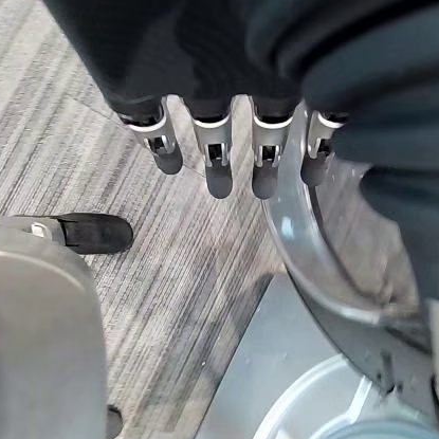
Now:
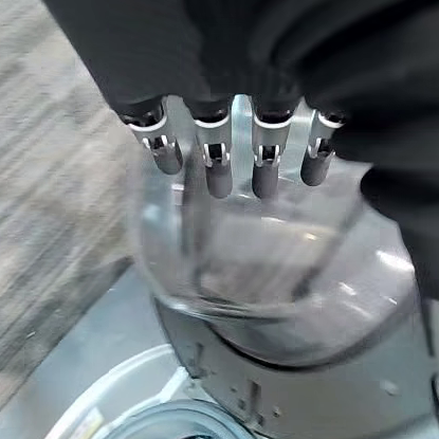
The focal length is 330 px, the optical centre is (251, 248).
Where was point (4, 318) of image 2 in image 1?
[181, 353]
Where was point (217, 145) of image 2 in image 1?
on the gripper
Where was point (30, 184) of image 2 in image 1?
[171, 233]
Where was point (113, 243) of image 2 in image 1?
[247, 266]
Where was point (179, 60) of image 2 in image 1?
on the gripper
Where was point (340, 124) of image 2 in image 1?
on the gripper
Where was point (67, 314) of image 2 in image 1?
[227, 340]
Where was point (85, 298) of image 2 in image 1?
[238, 322]
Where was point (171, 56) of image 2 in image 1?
on the gripper
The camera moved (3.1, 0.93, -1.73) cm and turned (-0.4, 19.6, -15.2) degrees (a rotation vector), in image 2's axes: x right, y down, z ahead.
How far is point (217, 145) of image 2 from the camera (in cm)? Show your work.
Same point in image 1: it moves with the camera, so can't triangulate
Estimated depth ~ 14.8 cm
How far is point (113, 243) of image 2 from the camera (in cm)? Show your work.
Same point in image 1: (247, 266)
Lens distortion: small
With the camera's turn undone = (247, 266) rotated by (0.4, -19.6, 15.2) degrees = (126, 247)
Shift in x = 126 - 113 = 13 px
Pixels from centre = 126 - 251 = -125 px
Depth = (focal length * move right - pixels from centre * move ahead) / shift = (330 * 3.1 - (-125) * (-1.73)) / 13 = (1023 - 216.25) / 13 = 806.75 / 13 = 62.1 cm
